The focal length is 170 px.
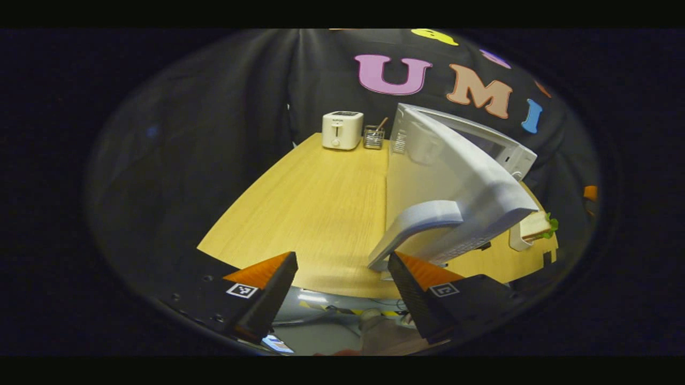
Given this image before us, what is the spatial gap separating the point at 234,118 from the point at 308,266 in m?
0.594

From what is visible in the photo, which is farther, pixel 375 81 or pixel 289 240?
pixel 375 81

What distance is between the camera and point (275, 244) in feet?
0.948

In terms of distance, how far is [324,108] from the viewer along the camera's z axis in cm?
71.3

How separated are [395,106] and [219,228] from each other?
812mm

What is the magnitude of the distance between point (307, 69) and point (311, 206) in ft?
2.317

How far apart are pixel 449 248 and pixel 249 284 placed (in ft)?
0.457

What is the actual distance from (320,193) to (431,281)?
35.6cm

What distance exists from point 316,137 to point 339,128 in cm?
21.9

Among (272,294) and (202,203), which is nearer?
(272,294)

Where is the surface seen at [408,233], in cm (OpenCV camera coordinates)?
(4.5, 3.0, 10.8)

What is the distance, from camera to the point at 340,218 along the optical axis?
357 millimetres

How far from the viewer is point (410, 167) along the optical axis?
0.234 metres

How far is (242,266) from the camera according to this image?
0.239m

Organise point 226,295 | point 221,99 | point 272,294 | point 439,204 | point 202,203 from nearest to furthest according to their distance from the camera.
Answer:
1. point 226,295
2. point 272,294
3. point 439,204
4. point 221,99
5. point 202,203

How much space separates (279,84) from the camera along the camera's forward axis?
1.842ft

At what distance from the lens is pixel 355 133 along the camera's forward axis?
598mm

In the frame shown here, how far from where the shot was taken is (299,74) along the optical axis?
57.4 cm

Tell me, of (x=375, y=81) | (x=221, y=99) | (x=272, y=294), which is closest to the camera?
(x=272, y=294)

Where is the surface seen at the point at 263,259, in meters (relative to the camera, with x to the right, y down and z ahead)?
(-0.141, 0.129, 0.258)

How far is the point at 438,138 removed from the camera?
138mm

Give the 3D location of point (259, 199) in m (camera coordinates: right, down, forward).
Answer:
(-0.203, 0.011, 0.381)

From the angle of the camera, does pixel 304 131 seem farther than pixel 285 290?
Yes
